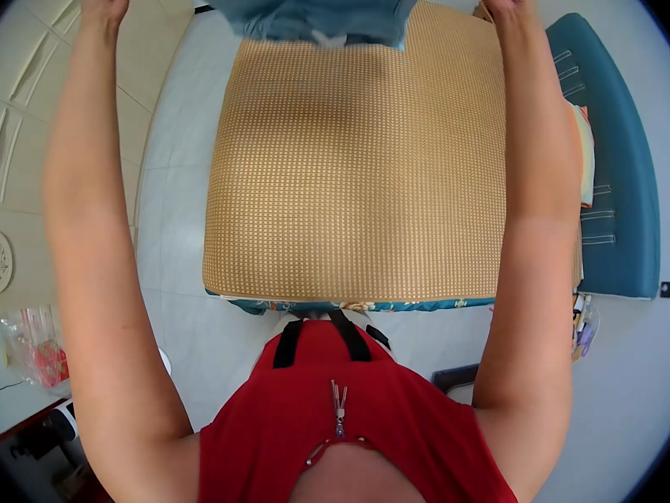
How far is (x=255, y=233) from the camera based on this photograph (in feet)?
3.016

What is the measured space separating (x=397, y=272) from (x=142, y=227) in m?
1.517

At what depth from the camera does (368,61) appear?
35.61 inches

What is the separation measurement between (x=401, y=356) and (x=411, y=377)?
54.82 inches

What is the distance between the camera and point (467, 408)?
0.621ft

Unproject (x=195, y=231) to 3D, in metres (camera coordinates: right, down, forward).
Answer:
(-0.831, -0.113, 1.369)

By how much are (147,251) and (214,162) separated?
859 millimetres

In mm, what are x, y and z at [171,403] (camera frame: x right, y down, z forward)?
(-129, 125, 148)

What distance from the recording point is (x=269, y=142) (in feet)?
3.024

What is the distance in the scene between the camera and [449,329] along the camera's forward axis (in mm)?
1349

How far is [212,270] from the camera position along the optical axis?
0.936 metres

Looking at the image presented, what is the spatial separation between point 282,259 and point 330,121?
1.864 feet

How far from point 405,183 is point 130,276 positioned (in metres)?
0.933

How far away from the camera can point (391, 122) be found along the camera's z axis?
3.087 feet

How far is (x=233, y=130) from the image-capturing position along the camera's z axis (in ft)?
2.992

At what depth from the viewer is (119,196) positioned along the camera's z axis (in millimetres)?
166

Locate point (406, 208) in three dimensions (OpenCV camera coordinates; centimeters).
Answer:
(26.9, -16.1, 93.6)

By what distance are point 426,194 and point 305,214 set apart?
0.472 metres
